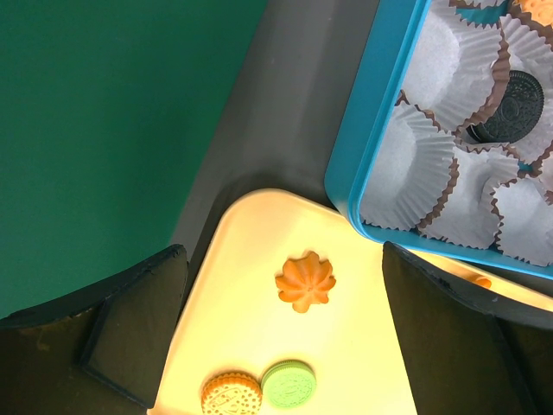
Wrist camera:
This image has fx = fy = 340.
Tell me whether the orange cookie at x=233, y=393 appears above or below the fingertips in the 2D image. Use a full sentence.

The orange cookie at x=233, y=393 appears below the fingertips in the 2D image.

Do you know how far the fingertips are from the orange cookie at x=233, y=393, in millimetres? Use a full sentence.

The orange cookie at x=233, y=393 lies roughly 172 mm from the fingertips.

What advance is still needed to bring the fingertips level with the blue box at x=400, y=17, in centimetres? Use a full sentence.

In the pointing direction, the distance still to close between the jaws and the blue box at x=400, y=17 is 9 cm.

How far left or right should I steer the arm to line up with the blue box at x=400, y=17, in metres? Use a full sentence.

The TCP must translate sideways to align with the blue box at x=400, y=17, by 0.06 m to the right.

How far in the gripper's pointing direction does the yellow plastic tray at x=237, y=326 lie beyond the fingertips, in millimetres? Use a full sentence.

Measured along the approach axis, the fingertips are short of the yellow plastic tray at x=237, y=326 by 13 mm.

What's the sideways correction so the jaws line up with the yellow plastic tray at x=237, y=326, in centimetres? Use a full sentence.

The side-to-side move that centers the gripper on the yellow plastic tray at x=237, y=326 is 3 cm to the left.

